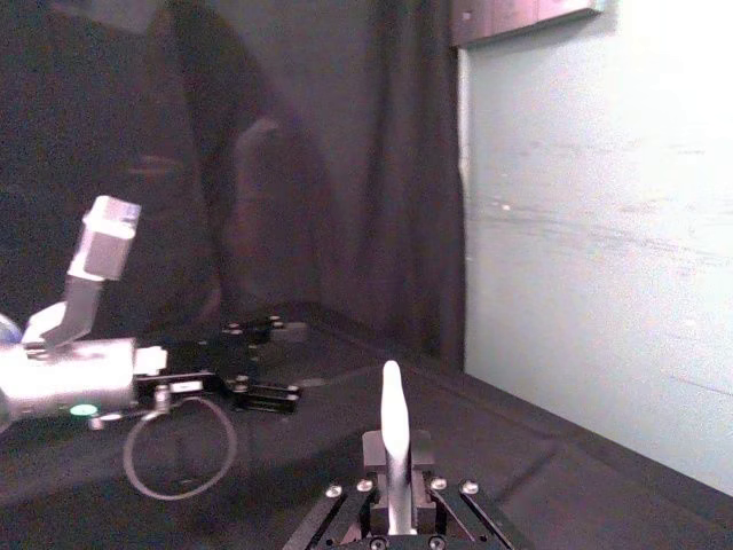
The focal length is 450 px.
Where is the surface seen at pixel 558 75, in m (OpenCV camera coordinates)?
(0.313, -0.327, 0.728)

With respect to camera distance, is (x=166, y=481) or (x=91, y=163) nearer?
(x=166, y=481)

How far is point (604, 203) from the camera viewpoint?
710 mm

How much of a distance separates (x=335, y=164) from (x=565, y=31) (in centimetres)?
44.2

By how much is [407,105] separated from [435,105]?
55 millimetres

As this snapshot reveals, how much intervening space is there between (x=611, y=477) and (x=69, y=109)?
0.83 meters

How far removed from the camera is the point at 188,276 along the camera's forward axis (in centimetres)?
81.6

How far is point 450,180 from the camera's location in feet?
2.92

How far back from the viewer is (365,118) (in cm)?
85.5

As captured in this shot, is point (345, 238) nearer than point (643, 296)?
No

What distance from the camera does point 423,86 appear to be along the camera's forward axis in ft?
2.79

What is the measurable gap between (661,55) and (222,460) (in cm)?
75.1

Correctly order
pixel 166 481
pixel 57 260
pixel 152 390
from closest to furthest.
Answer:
pixel 152 390
pixel 166 481
pixel 57 260

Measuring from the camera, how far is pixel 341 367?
632 millimetres

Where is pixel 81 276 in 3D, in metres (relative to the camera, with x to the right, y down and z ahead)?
(-0.187, 0.001, 0.295)

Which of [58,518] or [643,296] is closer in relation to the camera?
[58,518]

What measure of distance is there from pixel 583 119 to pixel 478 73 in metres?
0.23

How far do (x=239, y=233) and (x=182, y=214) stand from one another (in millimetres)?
105

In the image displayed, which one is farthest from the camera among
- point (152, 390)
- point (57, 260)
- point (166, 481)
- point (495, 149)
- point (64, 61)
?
point (495, 149)

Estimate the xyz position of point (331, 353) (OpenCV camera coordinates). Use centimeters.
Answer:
(-5.1, 11.7, 67.7)

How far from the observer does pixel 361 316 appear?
0.96 metres

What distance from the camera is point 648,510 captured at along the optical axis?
364mm

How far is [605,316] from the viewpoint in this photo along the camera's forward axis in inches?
29.20
